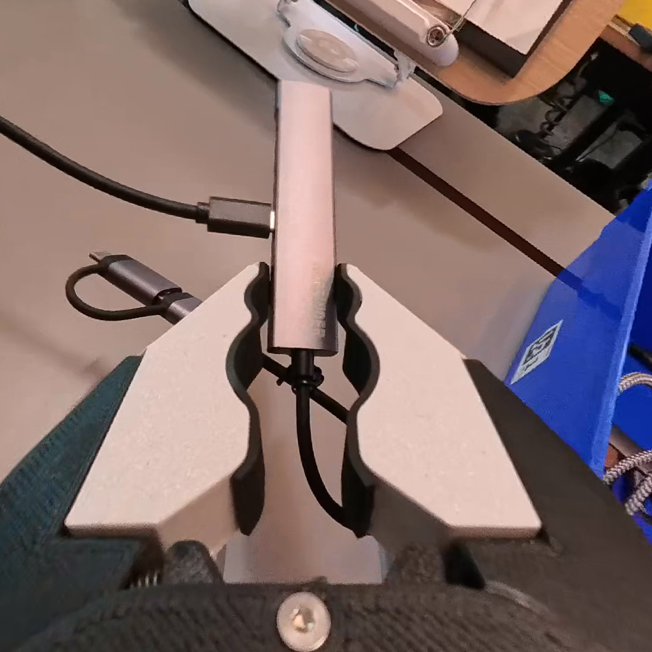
From the camera, how far is the spot at <303, 599> in m? Just the number.

0.054

How far does the spot at <91, 456> lie from the point of view of this shot in m? Just the number.

0.071

What's the depth of the spot at <95, 119> in this frame in m? Just the number.

0.260

Is the spot at <16, 496> further away from the camera than the spot at <567, 13>? (Y/N)

N

Measure how much further back the spot at <283, 6> is relative to the spot at <299, 564>. Report lengths in m. Just the number.

0.244

